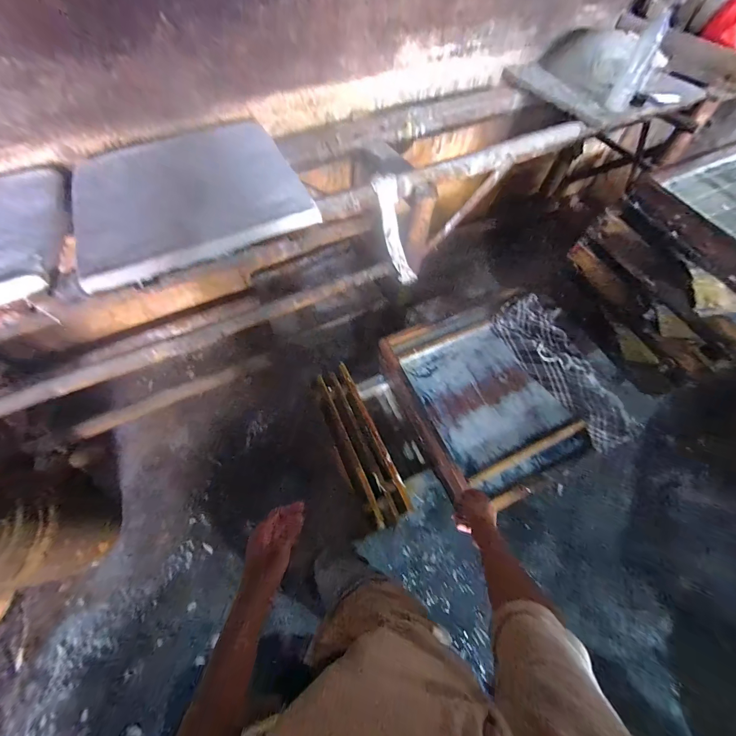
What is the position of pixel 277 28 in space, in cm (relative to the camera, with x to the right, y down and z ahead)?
(-24.6, -92.1, 85.3)

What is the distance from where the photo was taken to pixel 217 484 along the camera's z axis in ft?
4.427

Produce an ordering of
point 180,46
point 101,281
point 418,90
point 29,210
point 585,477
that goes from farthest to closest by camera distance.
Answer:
point 585,477 > point 418,90 > point 180,46 > point 29,210 > point 101,281

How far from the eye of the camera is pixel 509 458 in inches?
33.79

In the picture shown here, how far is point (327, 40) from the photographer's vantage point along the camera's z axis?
0.917 meters

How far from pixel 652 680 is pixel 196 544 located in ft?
5.422

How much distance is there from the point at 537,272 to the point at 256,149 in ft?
6.618

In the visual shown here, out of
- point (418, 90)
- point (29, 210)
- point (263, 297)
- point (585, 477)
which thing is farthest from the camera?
point (263, 297)

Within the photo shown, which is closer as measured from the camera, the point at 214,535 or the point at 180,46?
the point at 180,46

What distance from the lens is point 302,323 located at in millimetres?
1411

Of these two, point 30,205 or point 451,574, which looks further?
point 451,574

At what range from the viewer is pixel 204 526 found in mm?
1272

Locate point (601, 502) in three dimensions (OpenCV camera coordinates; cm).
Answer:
(95.2, 54.9, 128.3)

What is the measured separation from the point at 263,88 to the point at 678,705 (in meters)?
2.294

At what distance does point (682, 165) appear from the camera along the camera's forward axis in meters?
0.957

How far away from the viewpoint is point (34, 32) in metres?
0.682

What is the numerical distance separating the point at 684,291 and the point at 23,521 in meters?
1.922

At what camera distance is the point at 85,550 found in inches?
45.54

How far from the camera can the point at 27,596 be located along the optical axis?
1164 mm

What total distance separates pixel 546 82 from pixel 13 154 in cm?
168.8

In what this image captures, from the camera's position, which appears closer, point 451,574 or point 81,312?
point 451,574

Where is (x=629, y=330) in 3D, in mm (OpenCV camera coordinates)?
(834, -118, 1004)

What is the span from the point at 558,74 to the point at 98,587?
2.512 m
